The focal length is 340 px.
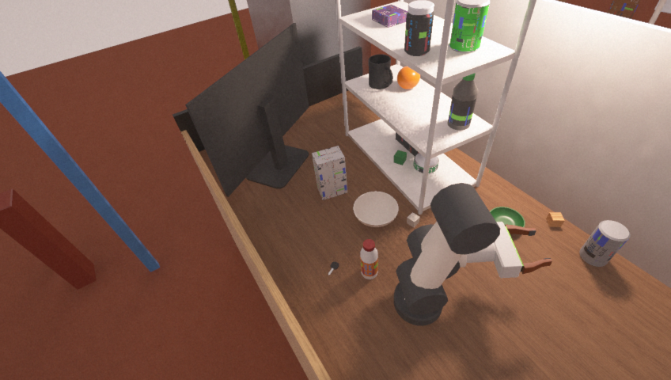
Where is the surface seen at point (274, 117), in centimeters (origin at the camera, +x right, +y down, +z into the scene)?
(-20.5, -24.2, 114.9)

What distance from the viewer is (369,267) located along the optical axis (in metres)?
0.901

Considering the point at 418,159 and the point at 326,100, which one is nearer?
the point at 418,159

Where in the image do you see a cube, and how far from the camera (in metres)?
(399, 157), 1.215 metres

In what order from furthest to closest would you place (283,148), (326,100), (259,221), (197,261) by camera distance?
(197,261)
(326,100)
(283,148)
(259,221)

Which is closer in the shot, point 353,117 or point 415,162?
point 415,162

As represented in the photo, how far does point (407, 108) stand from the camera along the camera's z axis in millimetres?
1090

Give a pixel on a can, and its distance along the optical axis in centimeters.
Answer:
[604, 243], 85.6 centimeters

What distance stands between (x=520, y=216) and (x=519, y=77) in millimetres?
516

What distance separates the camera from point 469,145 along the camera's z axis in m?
1.558

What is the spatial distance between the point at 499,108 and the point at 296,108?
71.3cm

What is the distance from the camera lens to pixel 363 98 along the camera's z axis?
45.43 inches

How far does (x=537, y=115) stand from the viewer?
3.979ft

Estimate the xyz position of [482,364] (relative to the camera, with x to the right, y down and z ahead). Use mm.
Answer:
(331, 393, 775)

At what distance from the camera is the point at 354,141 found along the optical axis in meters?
1.369

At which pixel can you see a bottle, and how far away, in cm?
(463, 104), 93.2 cm

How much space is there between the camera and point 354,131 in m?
1.400

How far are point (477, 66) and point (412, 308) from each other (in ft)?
1.894

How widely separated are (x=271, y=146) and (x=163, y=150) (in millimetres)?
1732

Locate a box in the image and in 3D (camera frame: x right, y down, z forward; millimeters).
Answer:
[389,16], at (155, -496, 982)

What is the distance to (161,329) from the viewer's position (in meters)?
1.593
